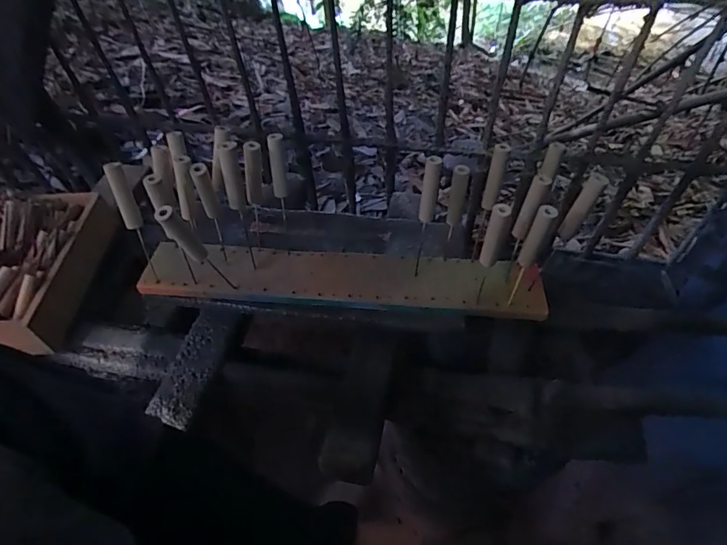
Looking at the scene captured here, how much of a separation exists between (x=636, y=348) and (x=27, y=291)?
0.922 m

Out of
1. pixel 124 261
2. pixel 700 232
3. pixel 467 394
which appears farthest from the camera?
pixel 700 232

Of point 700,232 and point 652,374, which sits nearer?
point 652,374

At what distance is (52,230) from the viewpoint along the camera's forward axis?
72.2 cm

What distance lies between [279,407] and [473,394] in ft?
0.837

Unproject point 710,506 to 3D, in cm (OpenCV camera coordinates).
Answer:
(76.5, 51.6, 100.4)

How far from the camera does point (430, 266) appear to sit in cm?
65.3

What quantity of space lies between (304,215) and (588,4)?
0.615 metres

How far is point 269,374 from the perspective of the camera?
0.625 metres

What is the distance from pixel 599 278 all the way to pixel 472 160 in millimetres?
540

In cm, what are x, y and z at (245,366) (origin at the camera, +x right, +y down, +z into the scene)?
(-16.4, 13.1, 63.3)

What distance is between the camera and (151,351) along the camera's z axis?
702mm

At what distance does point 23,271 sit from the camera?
66.0cm

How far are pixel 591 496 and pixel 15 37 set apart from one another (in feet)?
5.515

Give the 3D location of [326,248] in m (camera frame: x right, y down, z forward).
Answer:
(-0.056, -0.037, 0.700)

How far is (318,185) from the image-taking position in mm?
2275

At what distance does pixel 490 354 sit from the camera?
719 mm

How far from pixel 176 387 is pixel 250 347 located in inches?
4.29

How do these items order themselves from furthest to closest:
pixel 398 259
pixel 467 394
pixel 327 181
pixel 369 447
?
pixel 327 181, pixel 398 259, pixel 467 394, pixel 369 447

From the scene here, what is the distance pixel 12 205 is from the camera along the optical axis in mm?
731

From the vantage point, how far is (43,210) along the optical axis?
76.1cm

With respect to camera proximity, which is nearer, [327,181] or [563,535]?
[563,535]

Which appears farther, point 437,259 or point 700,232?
point 700,232
